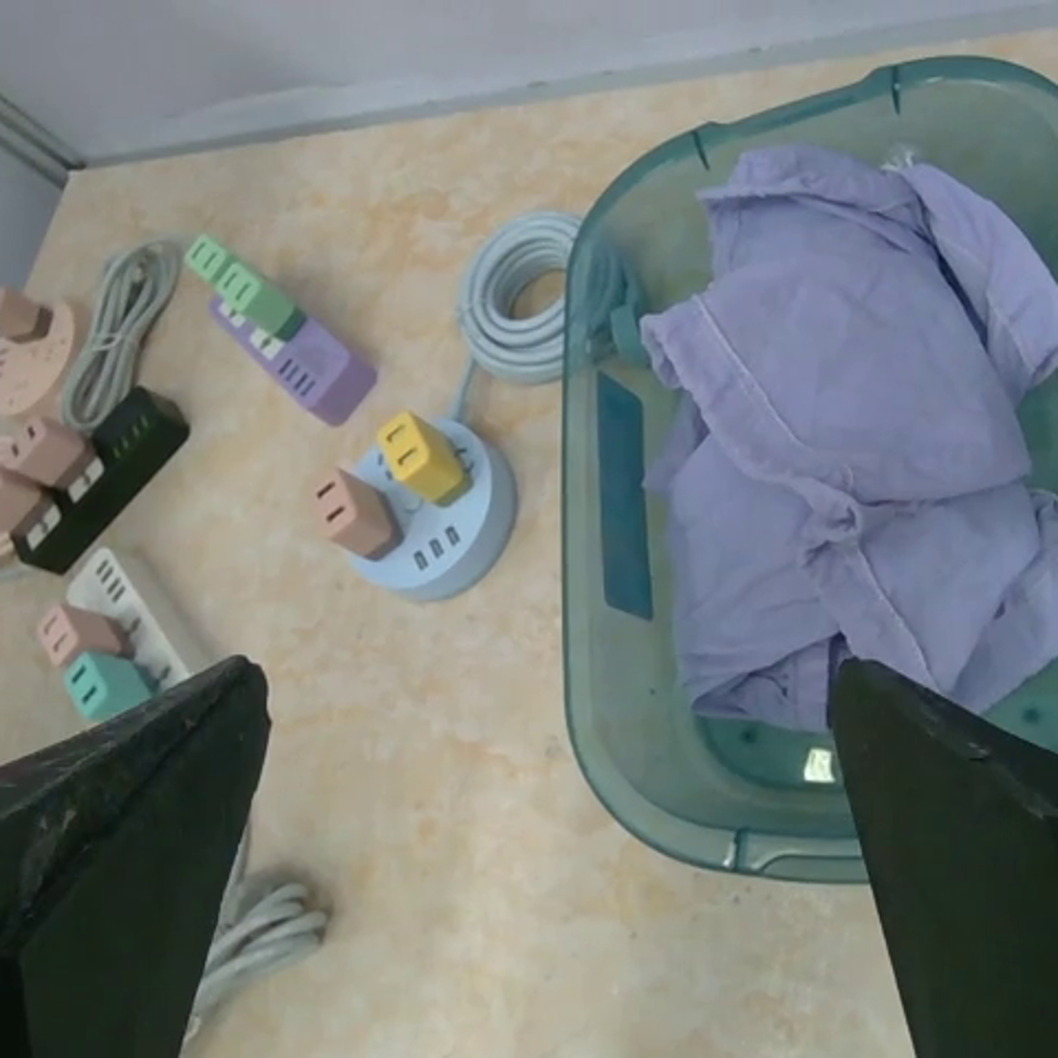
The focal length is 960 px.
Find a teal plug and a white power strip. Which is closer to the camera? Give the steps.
Teal plug: at (109, 688), depth ≈ 57.5 cm
White power strip: at (115, 589), depth ≈ 65.4 cm
Compare the depths: 57.5 < 65.4
Answer: teal plug
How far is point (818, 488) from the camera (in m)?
0.352
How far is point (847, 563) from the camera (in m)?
0.399
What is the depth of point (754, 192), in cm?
46.0
